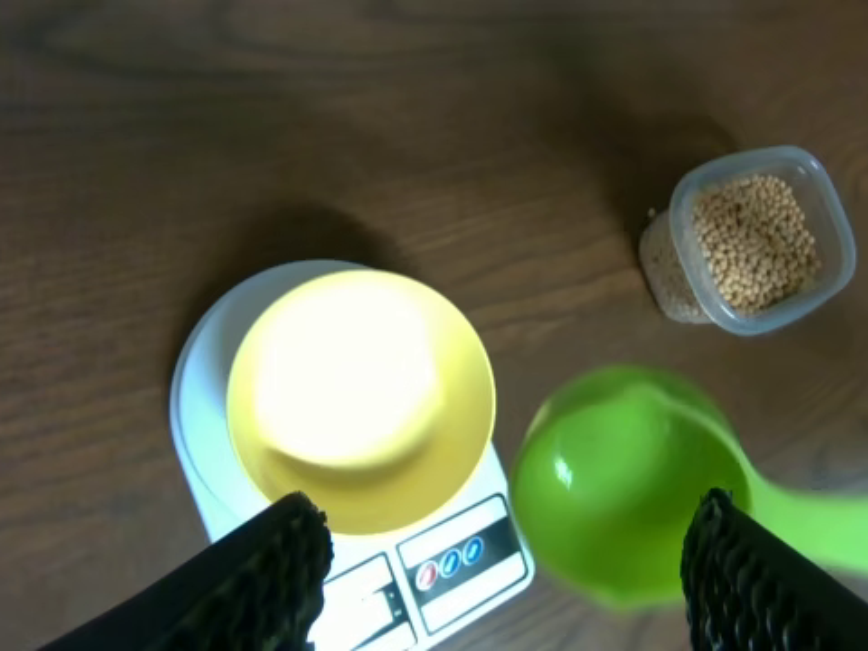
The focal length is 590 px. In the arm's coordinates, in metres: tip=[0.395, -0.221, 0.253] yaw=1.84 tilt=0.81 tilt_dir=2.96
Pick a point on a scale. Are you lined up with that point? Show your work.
Scale: at (422, 577)
Where the gripper would land if lowered vertically: (311, 492)
Error right in the image ≈ 0.060 m
Error up in the image ≈ -0.045 m
Image right, in the arm's axes = (cos(yaw), sin(yaw)) = (cos(1.84), sin(1.84)) = (-0.266, 0.964)
Image up, in the arm's axes = (-sin(yaw), cos(yaw)) = (-0.964, -0.266)
Move = error right × image right + error up × image up = 0.060 × (-0.266, 0.964) + (-0.045) × (-0.964, -0.266) = (0.027, 0.070) m
Goal = tip + move = (0.395, -0.221) + (0.027, 0.070) = (0.422, -0.151) m
Distance to move = √(0.027² + 0.070²) = 0.075 m
Lined up (within 0.02 m)? 0.075 ≥ 0.02, so no
